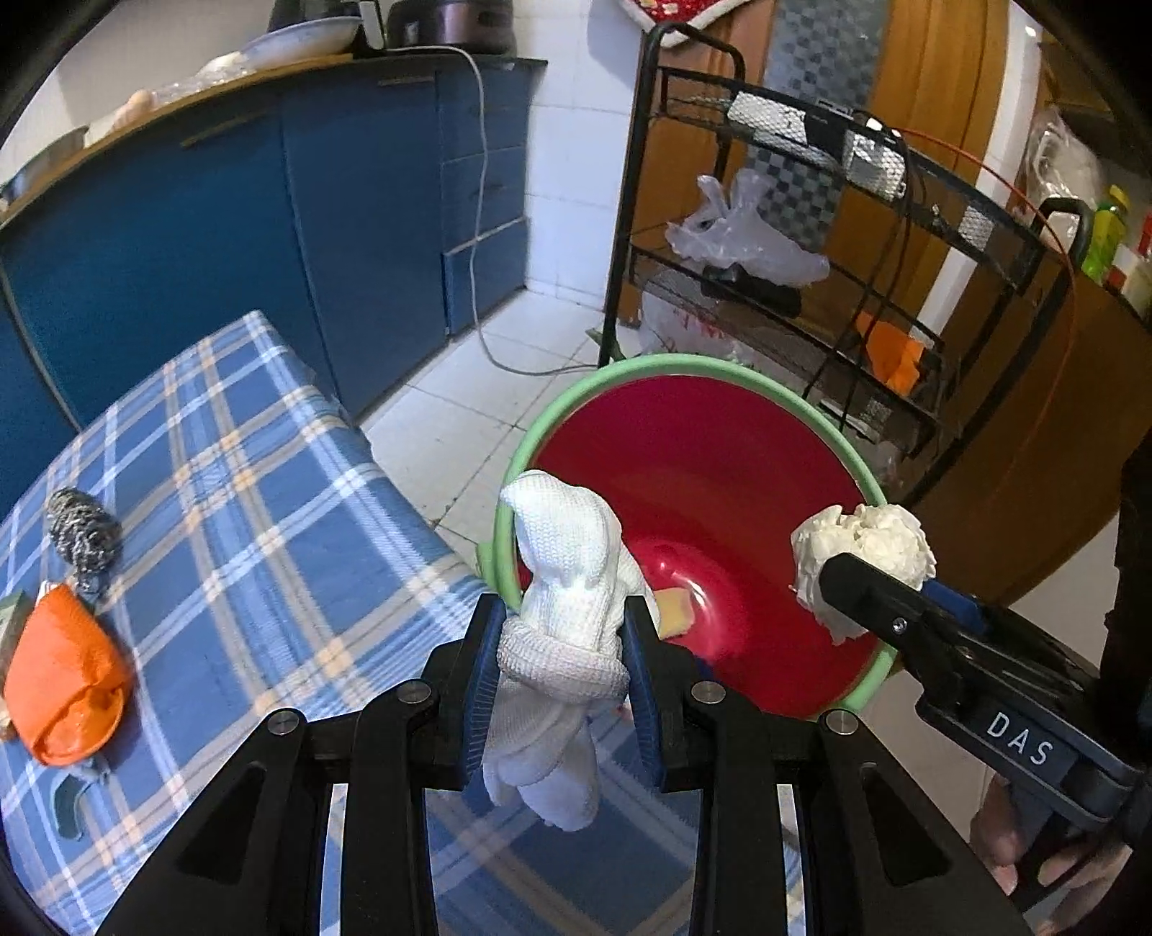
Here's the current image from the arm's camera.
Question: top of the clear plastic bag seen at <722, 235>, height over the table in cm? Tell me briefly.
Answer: It reaches 6.7 cm.

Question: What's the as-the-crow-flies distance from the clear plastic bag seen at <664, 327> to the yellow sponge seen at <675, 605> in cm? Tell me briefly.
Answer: Close to 34.1 cm.

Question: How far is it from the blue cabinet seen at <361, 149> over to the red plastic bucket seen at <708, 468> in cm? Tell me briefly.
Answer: Estimated: 78.4 cm.

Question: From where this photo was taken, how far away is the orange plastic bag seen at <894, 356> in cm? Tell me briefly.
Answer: Roughly 38.8 cm.

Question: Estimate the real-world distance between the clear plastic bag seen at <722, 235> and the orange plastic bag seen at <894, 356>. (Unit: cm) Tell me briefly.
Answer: approx 24.0 cm

